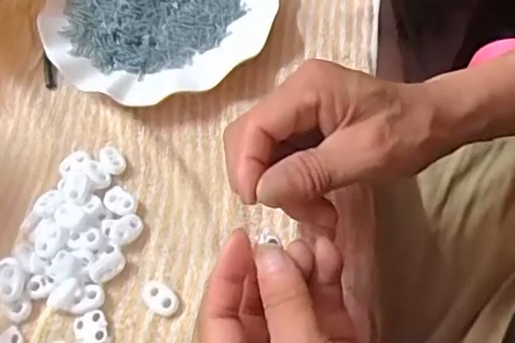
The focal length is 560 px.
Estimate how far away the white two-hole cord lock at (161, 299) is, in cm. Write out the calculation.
Endpoints: (142, 298), (179, 299)
Physical size ≈ 2.2 cm
Apparent size = √((179 − 142)² + (299 − 298)²) = 37 px
Distance = focal length × physical size ÷ apparent size = 560 × 2.2 ÷ 37 = 33.3 cm
